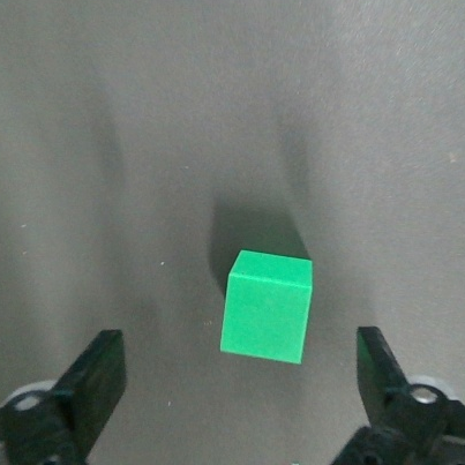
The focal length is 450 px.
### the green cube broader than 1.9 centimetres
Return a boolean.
True

